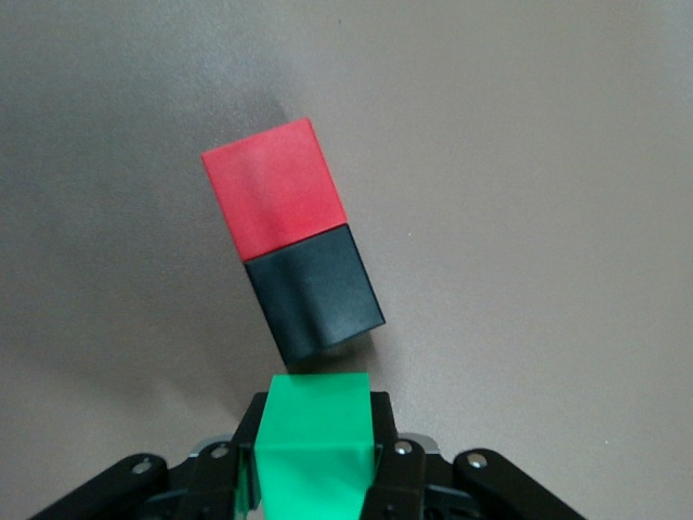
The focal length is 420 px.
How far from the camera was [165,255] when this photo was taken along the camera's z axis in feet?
0.505

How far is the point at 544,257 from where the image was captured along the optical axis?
179 mm

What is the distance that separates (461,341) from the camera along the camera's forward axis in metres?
0.173

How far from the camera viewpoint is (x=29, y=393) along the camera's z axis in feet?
0.476

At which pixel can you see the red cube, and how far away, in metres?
[276, 195], 0.123 metres

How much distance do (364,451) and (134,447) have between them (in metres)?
0.090

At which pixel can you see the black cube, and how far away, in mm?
(314, 298), 125 mm

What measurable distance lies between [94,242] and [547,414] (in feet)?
0.635

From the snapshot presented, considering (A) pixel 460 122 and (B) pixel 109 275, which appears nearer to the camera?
(B) pixel 109 275

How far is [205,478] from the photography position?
0.102 metres

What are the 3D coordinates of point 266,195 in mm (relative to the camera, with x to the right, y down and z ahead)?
(-24, -19, 122)

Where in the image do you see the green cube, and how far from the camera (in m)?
(316,455), 0.115 m

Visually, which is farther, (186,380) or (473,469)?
(186,380)

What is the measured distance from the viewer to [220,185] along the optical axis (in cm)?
12.1

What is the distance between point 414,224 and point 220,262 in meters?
0.077

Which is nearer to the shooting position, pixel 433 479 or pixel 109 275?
pixel 433 479

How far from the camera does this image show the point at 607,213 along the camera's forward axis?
0.185m

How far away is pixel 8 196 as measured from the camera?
0.145 m

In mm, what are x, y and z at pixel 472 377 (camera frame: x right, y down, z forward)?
(51, 48, 173)

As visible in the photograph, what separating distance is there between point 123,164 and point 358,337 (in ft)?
0.358
